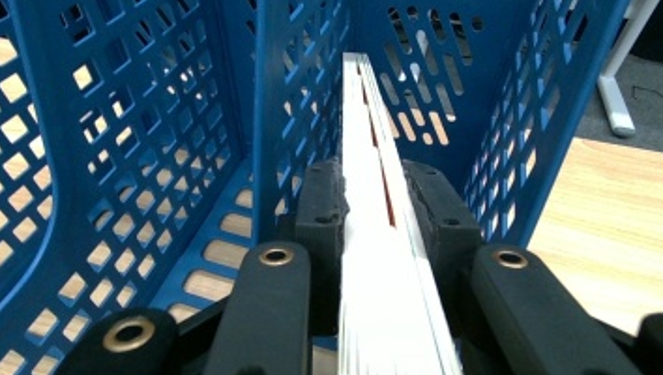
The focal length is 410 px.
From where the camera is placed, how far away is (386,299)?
75 millimetres

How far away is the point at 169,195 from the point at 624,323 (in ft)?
0.905

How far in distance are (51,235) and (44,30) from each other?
0.075 metres

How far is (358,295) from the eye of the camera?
0.076 meters

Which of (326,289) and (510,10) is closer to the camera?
(326,289)

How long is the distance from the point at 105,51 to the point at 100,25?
0.053ft

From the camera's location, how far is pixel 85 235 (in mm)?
175

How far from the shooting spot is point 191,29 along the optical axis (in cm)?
21.6

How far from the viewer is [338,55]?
7.58 inches

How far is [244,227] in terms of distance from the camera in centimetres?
27.7

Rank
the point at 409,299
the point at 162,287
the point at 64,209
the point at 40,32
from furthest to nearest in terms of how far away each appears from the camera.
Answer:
the point at 162,287 → the point at 64,209 → the point at 40,32 → the point at 409,299

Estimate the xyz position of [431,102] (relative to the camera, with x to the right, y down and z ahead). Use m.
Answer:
(0.060, -0.051, 0.241)

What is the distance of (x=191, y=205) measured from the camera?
263 mm

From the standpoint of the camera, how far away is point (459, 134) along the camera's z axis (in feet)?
0.809

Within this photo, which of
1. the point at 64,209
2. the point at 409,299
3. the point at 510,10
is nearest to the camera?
the point at 409,299

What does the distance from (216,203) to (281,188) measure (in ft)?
0.488

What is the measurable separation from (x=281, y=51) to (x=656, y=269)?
284 millimetres

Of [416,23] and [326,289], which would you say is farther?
[416,23]

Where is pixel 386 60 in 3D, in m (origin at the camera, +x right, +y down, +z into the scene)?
(0.031, -0.071, 0.228)

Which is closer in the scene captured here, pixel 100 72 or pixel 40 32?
pixel 40 32

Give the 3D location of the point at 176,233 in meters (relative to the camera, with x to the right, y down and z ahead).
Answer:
(-0.094, 0.028, 0.248)

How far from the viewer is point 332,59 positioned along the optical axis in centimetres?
18.4

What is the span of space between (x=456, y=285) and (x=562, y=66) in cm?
7.4
